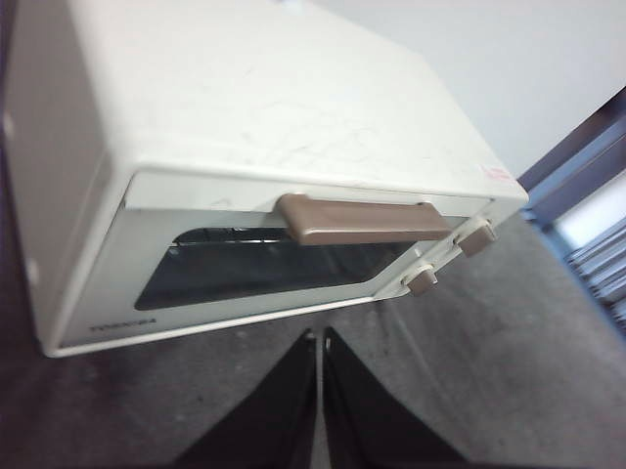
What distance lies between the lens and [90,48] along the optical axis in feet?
0.622

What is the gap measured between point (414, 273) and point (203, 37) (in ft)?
1.014

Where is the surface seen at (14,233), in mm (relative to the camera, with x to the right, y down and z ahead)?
(-231, -2, 337)

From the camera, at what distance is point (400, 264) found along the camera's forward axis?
0.431 meters

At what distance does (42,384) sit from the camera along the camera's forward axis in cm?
28.7

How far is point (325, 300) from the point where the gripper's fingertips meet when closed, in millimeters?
300

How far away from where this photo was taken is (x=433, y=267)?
1.559 ft

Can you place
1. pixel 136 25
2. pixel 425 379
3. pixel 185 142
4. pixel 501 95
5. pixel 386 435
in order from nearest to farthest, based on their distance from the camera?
pixel 386 435
pixel 185 142
pixel 136 25
pixel 425 379
pixel 501 95

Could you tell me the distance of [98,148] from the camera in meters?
0.180

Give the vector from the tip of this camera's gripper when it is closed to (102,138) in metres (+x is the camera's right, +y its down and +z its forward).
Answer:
(-0.086, -0.065, 0.043)

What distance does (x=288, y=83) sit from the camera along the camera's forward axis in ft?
0.882

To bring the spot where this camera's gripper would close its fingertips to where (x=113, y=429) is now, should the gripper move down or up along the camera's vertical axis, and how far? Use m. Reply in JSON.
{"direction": "down", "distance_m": 0.102}

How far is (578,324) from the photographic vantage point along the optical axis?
81.7 cm

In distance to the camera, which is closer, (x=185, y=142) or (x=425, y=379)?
(x=185, y=142)

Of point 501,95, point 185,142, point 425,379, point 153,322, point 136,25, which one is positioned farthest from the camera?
point 501,95

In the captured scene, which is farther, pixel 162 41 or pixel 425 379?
pixel 425 379

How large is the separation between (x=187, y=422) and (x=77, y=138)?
0.219 meters

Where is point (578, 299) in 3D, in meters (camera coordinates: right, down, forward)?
(0.516, 0.129, 0.893)

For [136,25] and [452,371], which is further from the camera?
[452,371]

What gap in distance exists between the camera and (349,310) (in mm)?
498

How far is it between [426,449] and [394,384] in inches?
16.58

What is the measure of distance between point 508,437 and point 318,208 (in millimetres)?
431

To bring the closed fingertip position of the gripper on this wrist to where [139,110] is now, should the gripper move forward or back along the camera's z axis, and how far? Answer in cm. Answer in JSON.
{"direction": "forward", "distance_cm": 4.6}

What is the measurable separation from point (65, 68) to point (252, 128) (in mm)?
93

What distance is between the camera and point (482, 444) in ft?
1.589

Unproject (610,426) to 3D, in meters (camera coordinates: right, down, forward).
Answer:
(0.430, 0.284, 0.657)

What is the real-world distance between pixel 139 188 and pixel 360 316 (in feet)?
1.184
